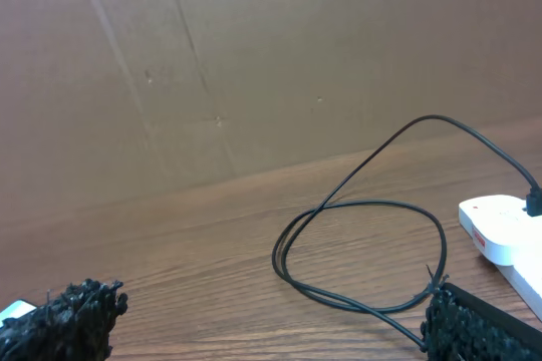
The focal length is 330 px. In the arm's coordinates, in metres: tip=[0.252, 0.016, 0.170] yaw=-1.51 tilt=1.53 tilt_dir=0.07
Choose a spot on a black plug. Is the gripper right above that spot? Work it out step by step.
Black plug: at (537, 197)
Going straight down, the gripper lands: below the image
Offset right in the image ≈ 0.191 m
Offset up in the image ≈ 0.161 m
Image right, in the arm's axes = (cos(yaw), sin(yaw)) = (cos(-1.51), sin(-1.51)) = (0.061, -0.998)
Image up, in the arm's axes = (-sin(yaw), cos(yaw)) = (0.998, 0.061)
Move = offset right × image right + offset up × image up = 0.191 × (0.061, -0.998) + 0.161 × (0.998, 0.061) = (0.172, -0.181) m
Target = tip + move = (0.252, 0.016) + (0.172, -0.181) = (0.424, -0.165) m
Length of the move = √(0.172² + (-0.181)²) = 0.250 m
Lined up (within 0.02 m)? 0.250 ≥ 0.02, so no
